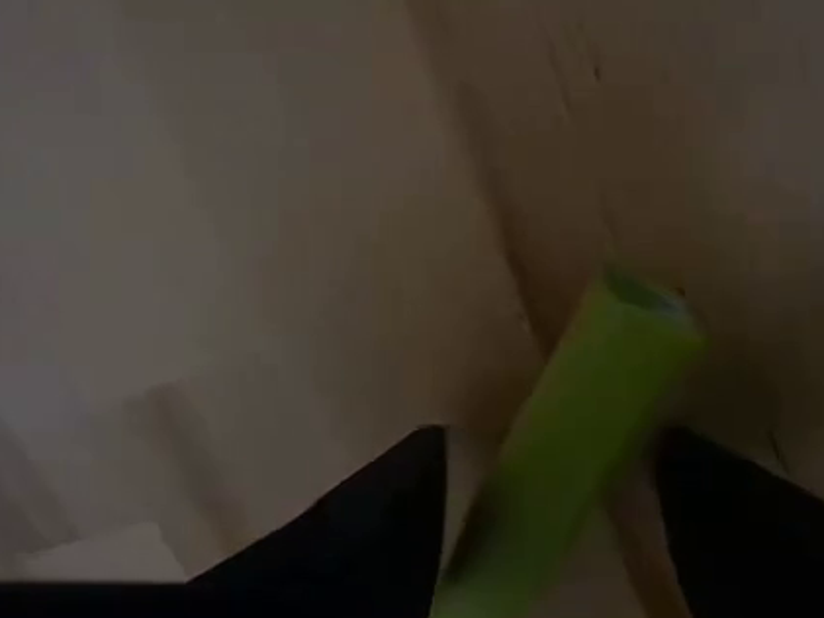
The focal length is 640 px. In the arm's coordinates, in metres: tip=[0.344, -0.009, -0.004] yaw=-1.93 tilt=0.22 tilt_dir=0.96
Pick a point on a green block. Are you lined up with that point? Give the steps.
Green block: pixel (568, 487)
Going straight down, the gripper lands at: (559, 458)
Error right in the image ≈ 0.004 m
Error up in the image ≈ 0.005 m (as if seen from straight overhead; perspective puts the point's pixel below the landing spot)
Image right, in the arm's axes = (cos(yaw), sin(yaw)) = (cos(-1.93), sin(-1.93)) = (-0.352, -0.936)
Image up, in the arm's axes = (-sin(yaw), cos(yaw)) = (0.936, -0.352)
Move = error right * image right + error up * image up = 0.004 * (-0.352, -0.936) + 0.005 * (0.936, -0.352) = (0.003, -0.006) m
New position = tip + move = (0.344, -0.009) + (0.003, -0.006) = (0.347, -0.015) m
Distance to move = sqrt(0.003^2 + (-0.006)^2) = 0.007 m
Lined up (within 0.02 m)? 0.007 < 0.02, so yes
